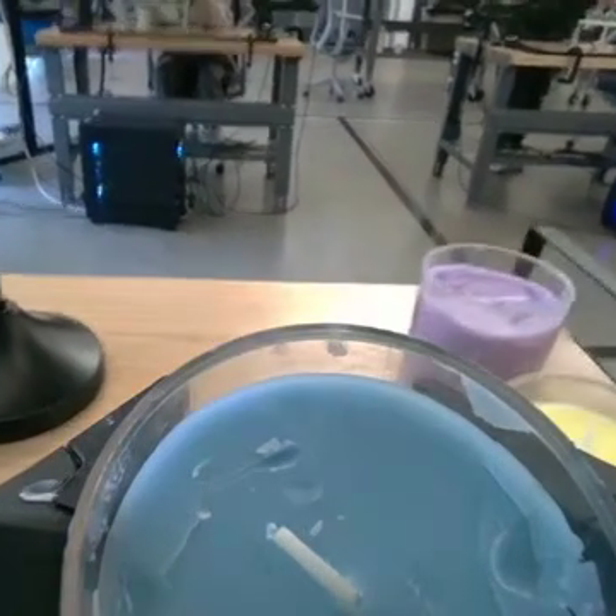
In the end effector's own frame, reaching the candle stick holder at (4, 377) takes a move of 8.8 cm to the left, 2.5 cm down and 6.3 cm forward.
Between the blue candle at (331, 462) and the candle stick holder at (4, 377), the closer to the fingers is the blue candle.
